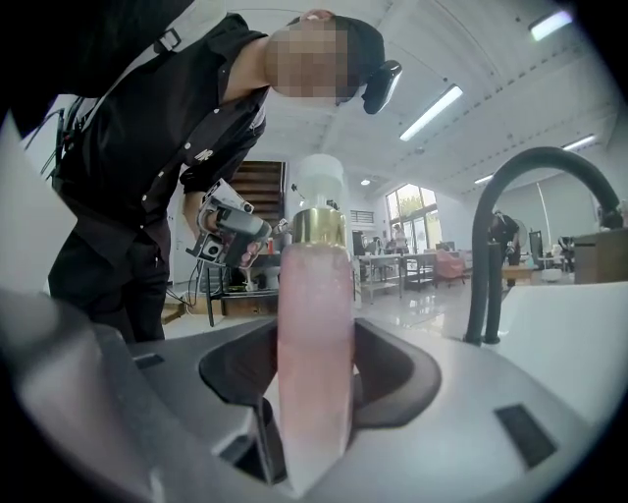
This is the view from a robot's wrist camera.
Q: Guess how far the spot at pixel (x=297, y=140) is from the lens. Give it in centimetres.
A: around 234.0 cm
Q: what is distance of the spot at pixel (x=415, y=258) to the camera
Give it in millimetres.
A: around 2681 mm
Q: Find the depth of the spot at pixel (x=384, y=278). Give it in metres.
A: around 2.791 m
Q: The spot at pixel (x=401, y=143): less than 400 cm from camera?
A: yes
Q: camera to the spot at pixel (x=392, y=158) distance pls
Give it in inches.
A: around 111.5 in
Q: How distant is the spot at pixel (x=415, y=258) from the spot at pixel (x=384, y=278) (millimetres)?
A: around 758 mm
